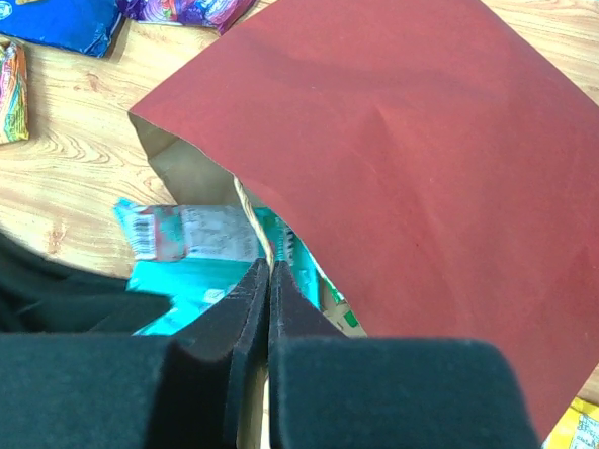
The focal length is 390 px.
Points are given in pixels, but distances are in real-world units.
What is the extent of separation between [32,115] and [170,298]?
1.049ft

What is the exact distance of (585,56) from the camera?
40.9cm

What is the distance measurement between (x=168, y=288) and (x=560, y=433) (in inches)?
13.36

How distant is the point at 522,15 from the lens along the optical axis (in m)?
0.420

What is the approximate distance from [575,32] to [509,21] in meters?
0.066

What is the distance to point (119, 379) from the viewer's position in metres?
0.031

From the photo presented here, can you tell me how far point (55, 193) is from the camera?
41.3 cm

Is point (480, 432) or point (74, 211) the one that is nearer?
point (480, 432)

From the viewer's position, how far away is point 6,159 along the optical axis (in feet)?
1.388

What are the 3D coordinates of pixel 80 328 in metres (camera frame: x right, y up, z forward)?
(-0.133, -0.063, 0.235)

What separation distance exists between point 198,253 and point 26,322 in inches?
4.39

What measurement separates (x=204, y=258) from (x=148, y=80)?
10.09 inches

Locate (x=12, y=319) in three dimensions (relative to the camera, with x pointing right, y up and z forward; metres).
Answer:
(-0.149, -0.049, 0.199)

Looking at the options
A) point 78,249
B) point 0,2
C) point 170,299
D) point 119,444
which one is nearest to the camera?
point 119,444

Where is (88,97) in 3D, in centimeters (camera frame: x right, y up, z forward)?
(-23.7, 14.3, 43.1)

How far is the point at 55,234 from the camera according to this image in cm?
40.6

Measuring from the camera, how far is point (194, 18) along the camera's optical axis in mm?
418

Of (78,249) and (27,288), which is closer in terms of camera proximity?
(27,288)

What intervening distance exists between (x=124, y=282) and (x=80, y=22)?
0.334 metres

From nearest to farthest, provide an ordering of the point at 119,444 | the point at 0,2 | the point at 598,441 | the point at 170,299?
the point at 119,444
the point at 170,299
the point at 598,441
the point at 0,2

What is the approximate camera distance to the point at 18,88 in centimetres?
40.9

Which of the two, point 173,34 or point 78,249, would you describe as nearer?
point 78,249

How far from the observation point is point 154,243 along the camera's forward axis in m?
0.271
